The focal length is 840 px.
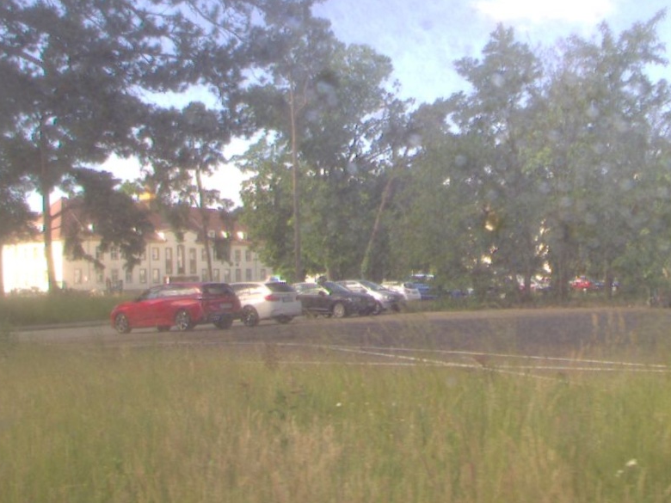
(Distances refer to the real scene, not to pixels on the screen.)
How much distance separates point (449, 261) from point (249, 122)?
15.2 metres

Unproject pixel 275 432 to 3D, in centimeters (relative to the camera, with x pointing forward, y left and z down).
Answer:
(540, 37, 111)

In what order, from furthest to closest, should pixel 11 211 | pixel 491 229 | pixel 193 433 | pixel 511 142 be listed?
pixel 11 211 → pixel 491 229 → pixel 511 142 → pixel 193 433

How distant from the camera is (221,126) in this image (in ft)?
65.6

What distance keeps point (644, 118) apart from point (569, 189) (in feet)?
11.4

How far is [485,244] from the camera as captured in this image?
33010mm

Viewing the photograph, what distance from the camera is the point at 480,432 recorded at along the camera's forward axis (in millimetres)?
5405

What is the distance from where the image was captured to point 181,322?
25391 millimetres

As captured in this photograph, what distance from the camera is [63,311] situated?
36306 mm

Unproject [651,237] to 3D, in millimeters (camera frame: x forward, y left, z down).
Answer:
(29544, -11425, -499)

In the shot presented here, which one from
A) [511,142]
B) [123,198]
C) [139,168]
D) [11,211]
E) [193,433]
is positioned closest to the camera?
[193,433]

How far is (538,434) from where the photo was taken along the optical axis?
5254 millimetres

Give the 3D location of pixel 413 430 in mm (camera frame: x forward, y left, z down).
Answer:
(5601, -531, 1157)

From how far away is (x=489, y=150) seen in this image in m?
30.9

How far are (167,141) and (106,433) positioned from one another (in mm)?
15259

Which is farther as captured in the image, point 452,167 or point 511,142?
point 511,142

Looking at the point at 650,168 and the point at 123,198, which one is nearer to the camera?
the point at 650,168

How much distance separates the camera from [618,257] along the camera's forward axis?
30.4 metres

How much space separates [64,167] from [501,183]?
2240 cm

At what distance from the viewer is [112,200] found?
43.1m

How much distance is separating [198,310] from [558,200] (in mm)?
13393

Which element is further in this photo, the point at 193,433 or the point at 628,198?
the point at 628,198

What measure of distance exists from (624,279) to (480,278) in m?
6.37
